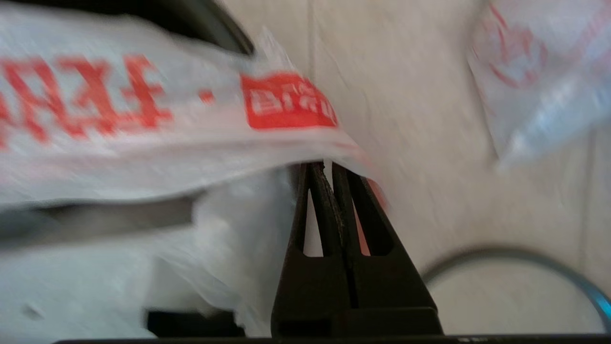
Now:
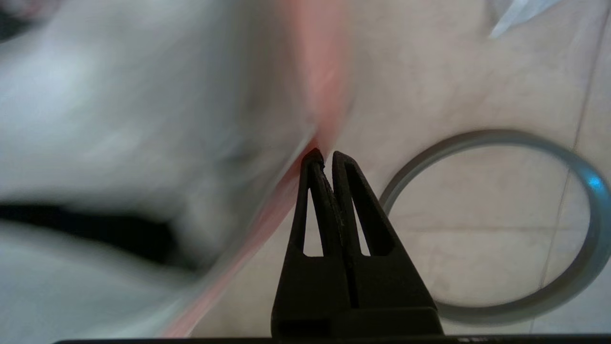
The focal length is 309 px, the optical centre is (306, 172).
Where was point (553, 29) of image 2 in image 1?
[546, 167]
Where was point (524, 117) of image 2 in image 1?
[530, 237]
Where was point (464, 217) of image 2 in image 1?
[481, 327]
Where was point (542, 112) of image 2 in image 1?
[545, 234]
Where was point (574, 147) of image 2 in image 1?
[579, 268]
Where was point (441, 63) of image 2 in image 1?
[454, 187]
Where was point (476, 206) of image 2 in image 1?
[492, 317]
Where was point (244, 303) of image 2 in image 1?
out of view
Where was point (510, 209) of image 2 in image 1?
[526, 323]
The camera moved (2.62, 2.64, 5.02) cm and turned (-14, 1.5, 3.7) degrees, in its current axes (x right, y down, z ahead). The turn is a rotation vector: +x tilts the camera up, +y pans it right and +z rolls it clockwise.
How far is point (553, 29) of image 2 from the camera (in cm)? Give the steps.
In image 1: (546, 167)
Lens distortion: small
With the camera's turn undone = (546, 167) rotated by (14, -1.5, -3.7) degrees = (539, 75)
Shift in y = 75 − 29 = 46 px
Pixels from centre = 75 − 172 = -97 px
Depth = (focal length × move down − pixels from centre × move ahead) ÷ shift = (309 × 2.64 − (-97) × 5.02) ÷ 46 = (815.76 − (-486.94)) ÷ 46 = 1302.7 ÷ 46 = 28.3 cm
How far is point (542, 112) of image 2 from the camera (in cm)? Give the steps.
In image 1: (545, 234)
Lens distortion: small
With the camera's turn undone = (545, 234) rotated by (14, -1.5, -3.7) degrees = (530, 143)
Shift in y = 143 − 112 = 31 px
Pixels from centre = 143 − 172 = -29 px
Depth = (focal length × move down − pixels from centre × move ahead) ÷ shift = (309 × 2.64 − (-29) × 5.02) ÷ 31 = (815.76 − (-145.58)) ÷ 31 = 961.34 ÷ 31 = 31.0 cm
